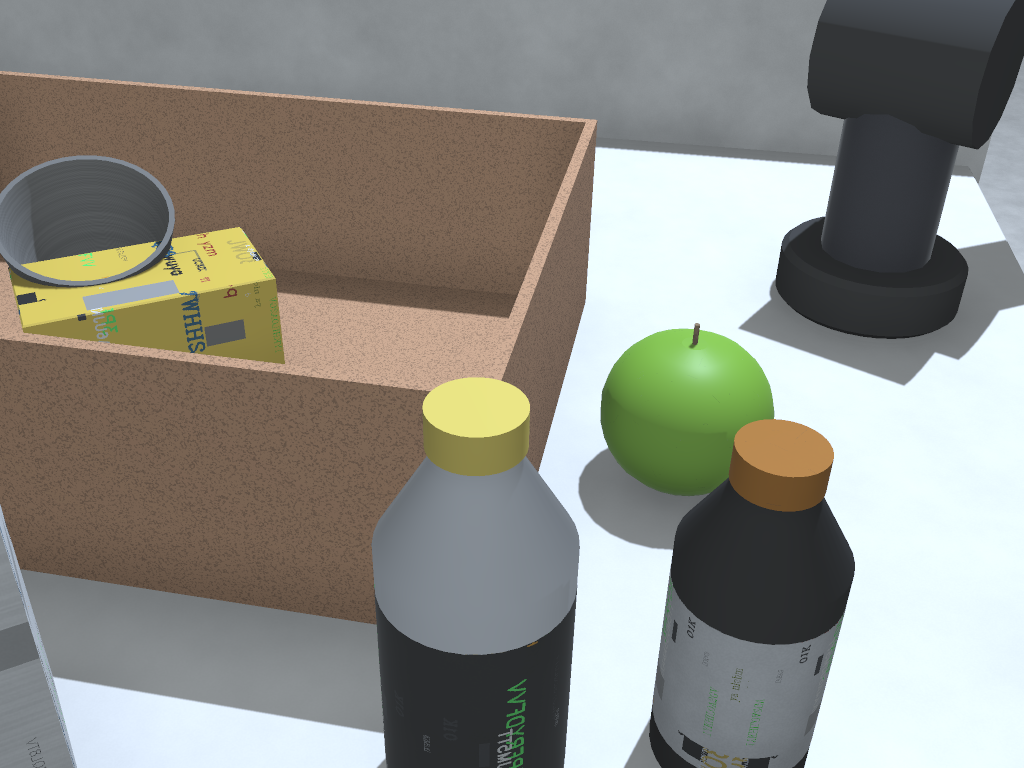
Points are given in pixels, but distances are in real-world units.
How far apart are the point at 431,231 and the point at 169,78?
445 mm

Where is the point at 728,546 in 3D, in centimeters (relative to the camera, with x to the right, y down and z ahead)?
(6.7, 5.0, 33.1)

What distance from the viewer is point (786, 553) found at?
325mm

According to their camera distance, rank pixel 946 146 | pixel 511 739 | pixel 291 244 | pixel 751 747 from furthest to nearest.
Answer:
1. pixel 291 244
2. pixel 946 146
3. pixel 751 747
4. pixel 511 739

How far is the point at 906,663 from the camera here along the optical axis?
1.426 ft

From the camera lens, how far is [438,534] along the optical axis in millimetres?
300

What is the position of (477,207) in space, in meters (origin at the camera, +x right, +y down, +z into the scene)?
(-0.021, -0.109, 0.660)

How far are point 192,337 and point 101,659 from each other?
18.4 centimetres

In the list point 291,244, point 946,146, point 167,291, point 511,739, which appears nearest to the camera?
point 511,739

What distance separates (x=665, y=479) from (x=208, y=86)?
2.223 feet

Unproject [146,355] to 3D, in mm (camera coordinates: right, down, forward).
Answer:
(-135, -10, 394)

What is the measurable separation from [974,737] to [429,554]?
0.239 m

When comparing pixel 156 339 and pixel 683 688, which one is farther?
pixel 156 339

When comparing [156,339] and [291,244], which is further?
[291,244]

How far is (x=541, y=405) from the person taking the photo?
1.693 ft

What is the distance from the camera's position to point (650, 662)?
17.02 inches

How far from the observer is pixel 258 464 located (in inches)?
16.20

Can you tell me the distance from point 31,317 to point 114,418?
0.139 metres

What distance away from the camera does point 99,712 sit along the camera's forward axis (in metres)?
0.406

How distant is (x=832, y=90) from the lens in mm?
614

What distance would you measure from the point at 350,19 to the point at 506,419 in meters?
0.724

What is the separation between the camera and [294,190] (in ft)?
2.224
